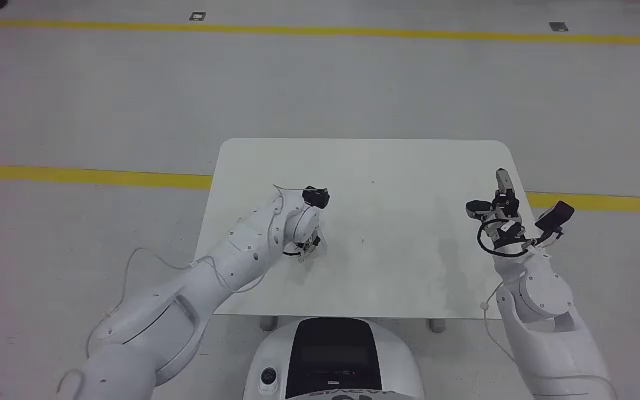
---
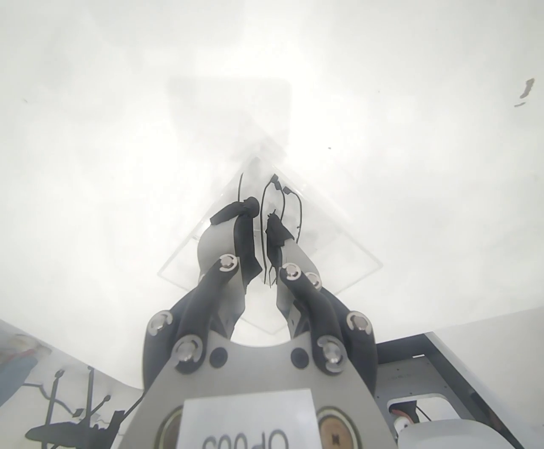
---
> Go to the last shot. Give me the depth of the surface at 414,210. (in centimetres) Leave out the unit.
13.5
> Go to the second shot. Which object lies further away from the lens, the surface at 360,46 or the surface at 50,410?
surface at 50,410
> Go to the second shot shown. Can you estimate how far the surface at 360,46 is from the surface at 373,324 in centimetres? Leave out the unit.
23.5
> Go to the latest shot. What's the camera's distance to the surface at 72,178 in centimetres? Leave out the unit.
13.0
